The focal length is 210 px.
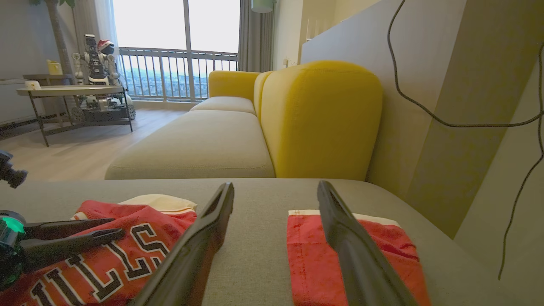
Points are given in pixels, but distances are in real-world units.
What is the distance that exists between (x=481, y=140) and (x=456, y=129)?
0.10 metres

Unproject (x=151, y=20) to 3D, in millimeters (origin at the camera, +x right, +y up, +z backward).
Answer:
(-1997, 2480, -3377)

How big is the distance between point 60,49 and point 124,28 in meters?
1.16

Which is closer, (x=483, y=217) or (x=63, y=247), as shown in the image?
(x=63, y=247)

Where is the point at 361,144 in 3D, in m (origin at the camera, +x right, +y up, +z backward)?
(0.287, 0.084, -0.674)

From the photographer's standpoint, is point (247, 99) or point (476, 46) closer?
point (476, 46)

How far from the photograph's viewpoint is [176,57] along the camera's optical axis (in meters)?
3.60

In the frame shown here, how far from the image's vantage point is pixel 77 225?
23.2 centimetres

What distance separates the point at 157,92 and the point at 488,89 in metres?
4.38

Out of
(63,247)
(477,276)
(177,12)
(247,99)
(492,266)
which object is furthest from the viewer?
(177,12)

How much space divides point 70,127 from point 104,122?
47.7cm

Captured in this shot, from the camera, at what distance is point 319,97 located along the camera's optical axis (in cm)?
61.1

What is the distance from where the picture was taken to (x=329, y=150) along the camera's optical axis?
2.207 feet

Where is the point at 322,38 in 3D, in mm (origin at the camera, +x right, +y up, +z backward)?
(300, 795, -1253)

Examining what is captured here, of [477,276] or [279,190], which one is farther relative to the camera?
[279,190]

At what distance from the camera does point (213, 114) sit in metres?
1.44

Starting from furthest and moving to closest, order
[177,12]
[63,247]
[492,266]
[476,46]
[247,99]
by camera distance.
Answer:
1. [177,12]
2. [247,99]
3. [492,266]
4. [476,46]
5. [63,247]

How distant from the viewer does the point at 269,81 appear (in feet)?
4.20

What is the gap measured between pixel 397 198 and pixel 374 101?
295 mm

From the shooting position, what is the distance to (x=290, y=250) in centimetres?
27.6

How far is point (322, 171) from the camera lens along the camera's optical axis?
70.1cm

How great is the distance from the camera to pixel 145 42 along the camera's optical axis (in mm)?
3492

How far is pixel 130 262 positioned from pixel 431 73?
68.2 centimetres
